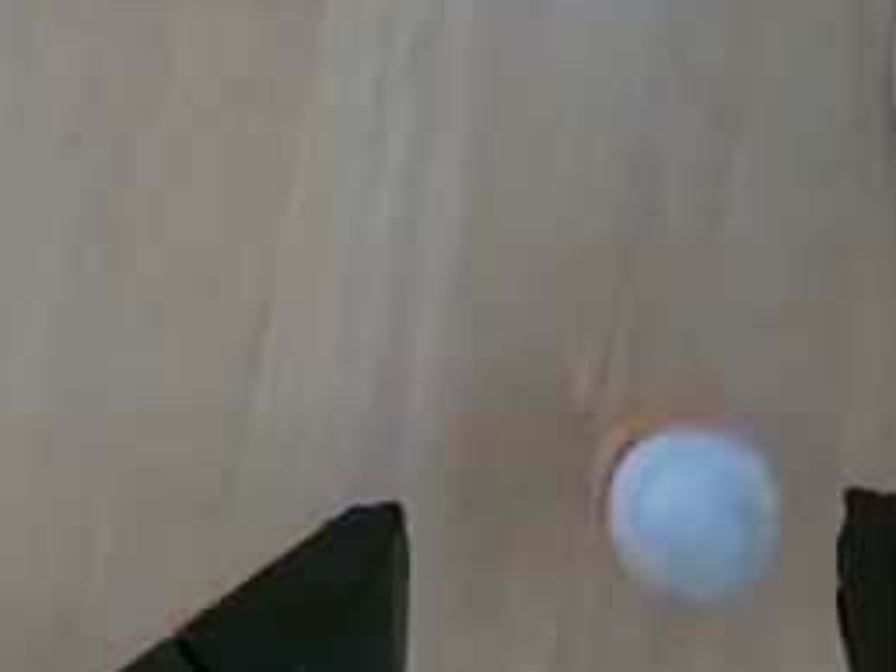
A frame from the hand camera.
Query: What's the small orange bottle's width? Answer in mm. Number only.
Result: 19
